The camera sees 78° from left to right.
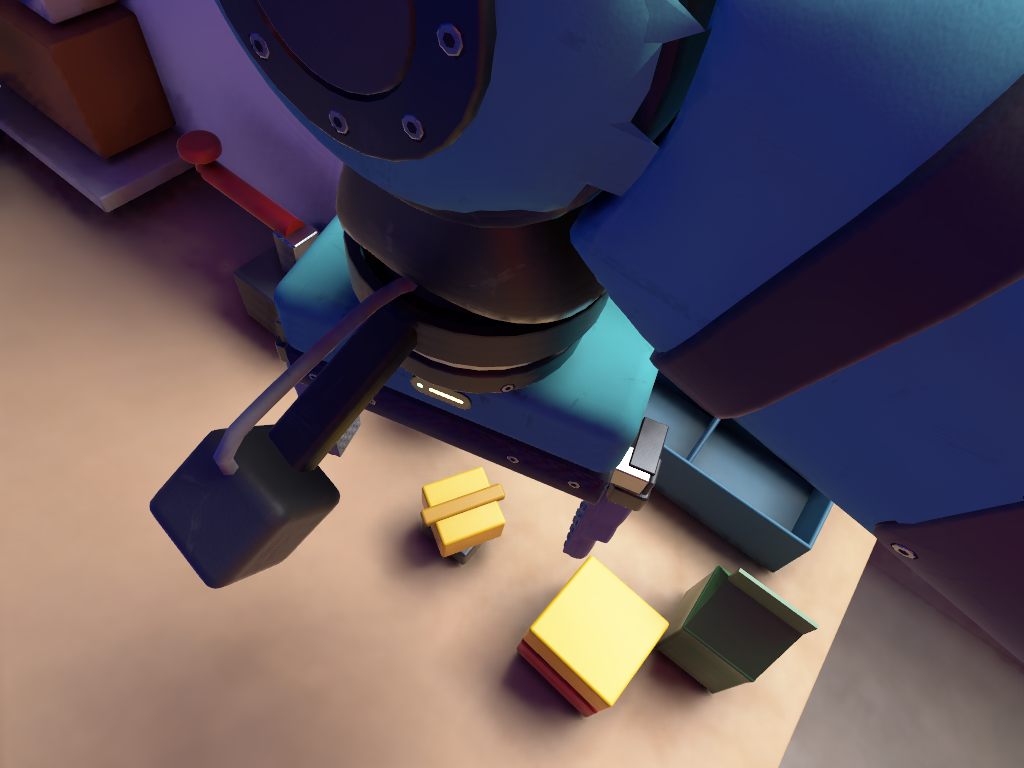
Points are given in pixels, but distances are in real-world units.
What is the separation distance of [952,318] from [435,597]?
358mm

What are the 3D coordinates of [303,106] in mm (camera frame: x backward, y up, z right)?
(-94, 41, -31)

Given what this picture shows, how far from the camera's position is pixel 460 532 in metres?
0.367

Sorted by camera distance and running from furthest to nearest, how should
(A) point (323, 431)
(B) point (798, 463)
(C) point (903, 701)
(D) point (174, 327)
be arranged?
(C) point (903, 701)
(D) point (174, 327)
(A) point (323, 431)
(B) point (798, 463)

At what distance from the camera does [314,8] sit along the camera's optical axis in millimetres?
78

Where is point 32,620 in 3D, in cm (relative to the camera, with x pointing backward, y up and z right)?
(-35.4, -13.3, -27.0)

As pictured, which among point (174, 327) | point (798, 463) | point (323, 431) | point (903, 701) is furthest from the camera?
point (903, 701)

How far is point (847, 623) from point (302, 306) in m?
1.287

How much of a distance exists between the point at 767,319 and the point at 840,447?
0.026 meters

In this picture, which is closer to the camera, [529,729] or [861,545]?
[529,729]

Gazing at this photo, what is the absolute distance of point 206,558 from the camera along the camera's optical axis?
4.77 inches

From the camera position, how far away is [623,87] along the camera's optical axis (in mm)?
71

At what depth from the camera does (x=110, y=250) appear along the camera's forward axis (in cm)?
50.1

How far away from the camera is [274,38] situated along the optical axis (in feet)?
0.284

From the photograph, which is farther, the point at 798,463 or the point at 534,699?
the point at 534,699

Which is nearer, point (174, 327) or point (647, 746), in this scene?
point (647, 746)

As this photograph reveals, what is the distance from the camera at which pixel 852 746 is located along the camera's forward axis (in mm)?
1053

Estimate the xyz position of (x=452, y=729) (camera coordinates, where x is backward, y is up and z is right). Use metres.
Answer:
(-0.349, -0.192, -0.033)

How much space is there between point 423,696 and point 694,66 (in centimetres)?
36.1

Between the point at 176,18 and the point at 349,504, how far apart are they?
0.343 metres

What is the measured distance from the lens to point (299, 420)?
5.31 inches

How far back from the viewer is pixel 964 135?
6.0cm

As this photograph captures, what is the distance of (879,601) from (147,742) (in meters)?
1.262
